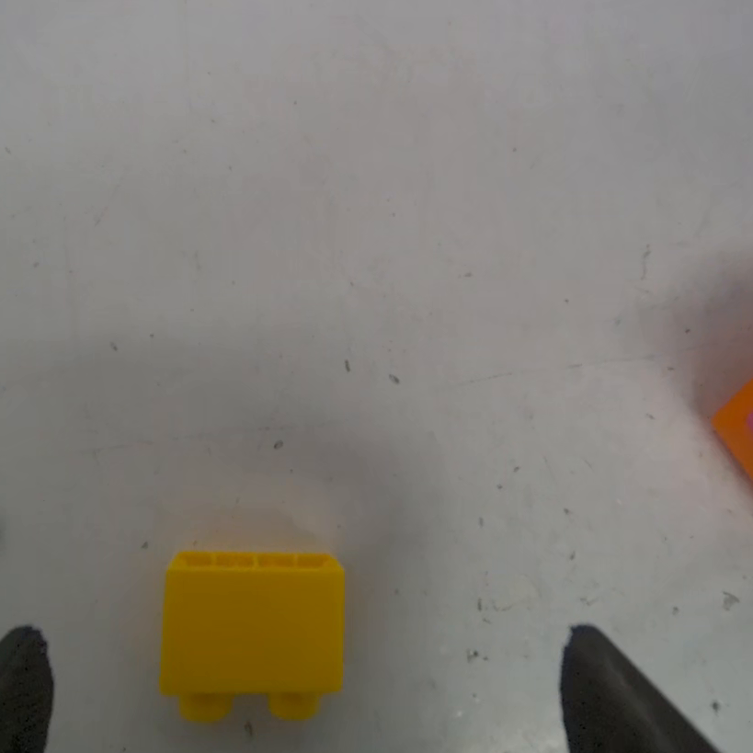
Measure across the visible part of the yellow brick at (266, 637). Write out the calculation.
Physical size ≈ 3.1 cm
Edges: (161, 635), (344, 639)
Apparent size = √((344 - 161)² + (639 - 635)²) = 183 px
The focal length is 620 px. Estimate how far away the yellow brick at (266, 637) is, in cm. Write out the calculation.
Depth = focal length · physical size / apparent size = 620 · 3.1 / 183 = 10.5 cm
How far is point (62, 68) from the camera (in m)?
0.130
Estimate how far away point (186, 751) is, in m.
0.113
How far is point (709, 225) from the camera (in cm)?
14.2
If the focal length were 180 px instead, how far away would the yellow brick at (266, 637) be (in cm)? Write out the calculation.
Depth = focal length · physical size / apparent size = 180 · 3.1 / 183 = 3.0 cm
